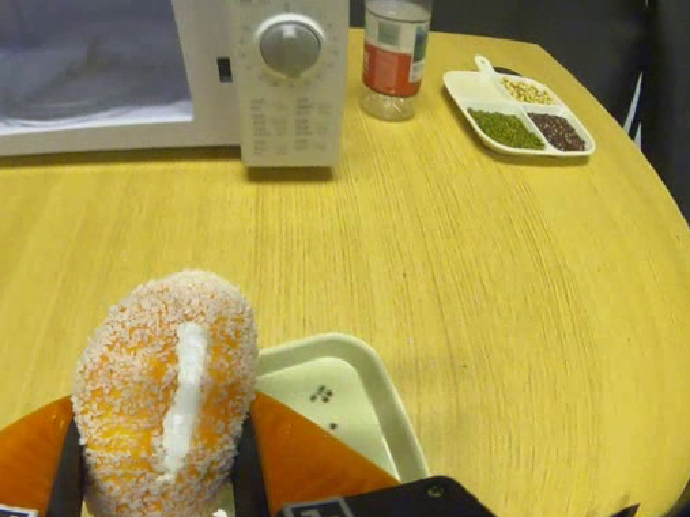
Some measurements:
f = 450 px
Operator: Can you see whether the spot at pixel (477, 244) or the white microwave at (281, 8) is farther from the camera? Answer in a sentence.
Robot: Comparing how far the spot at pixel (477, 244) and the white microwave at (281, 8) are from the camera, the farther is the spot at pixel (477, 244).
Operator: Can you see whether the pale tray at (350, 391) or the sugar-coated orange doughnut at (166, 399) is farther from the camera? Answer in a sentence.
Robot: Comparing how far the pale tray at (350, 391) and the sugar-coated orange doughnut at (166, 399) are from the camera, the farther is the pale tray.
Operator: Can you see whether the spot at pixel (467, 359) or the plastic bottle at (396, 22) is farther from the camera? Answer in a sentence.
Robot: Comparing how far the spot at pixel (467, 359) and the plastic bottle at (396, 22) are from the camera, the farther is the plastic bottle at (396, 22).
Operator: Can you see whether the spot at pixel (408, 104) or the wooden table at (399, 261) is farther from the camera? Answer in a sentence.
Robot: Comparing how far the spot at pixel (408, 104) and the wooden table at (399, 261) are from the camera, the farther is the spot at pixel (408, 104).
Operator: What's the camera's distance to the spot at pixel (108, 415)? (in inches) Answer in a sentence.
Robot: The spot at pixel (108, 415) is at a depth of 4.0 inches.
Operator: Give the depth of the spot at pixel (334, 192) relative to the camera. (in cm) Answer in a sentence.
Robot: The range from the camera to the spot at pixel (334, 192) is 35.7 centimeters.
